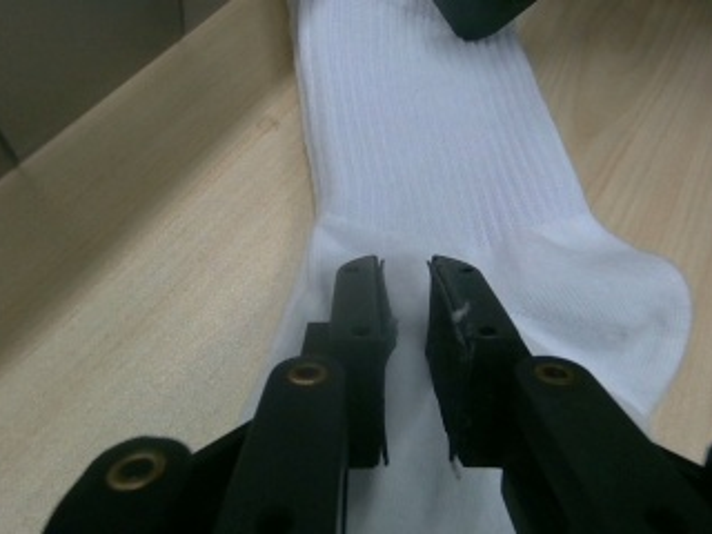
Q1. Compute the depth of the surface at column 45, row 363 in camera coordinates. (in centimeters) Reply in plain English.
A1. The surface at column 45, row 363 is at a depth of 10.0 cm.

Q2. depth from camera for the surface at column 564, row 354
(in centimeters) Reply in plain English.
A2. The camera sees the surface at column 564, row 354 at a depth of 10.1 cm.

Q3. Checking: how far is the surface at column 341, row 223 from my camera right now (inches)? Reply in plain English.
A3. Seen from the camera, the surface at column 341, row 223 lies at a depth of 4.1 in.

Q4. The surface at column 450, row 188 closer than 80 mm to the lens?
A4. No

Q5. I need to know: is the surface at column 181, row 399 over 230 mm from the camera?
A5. No

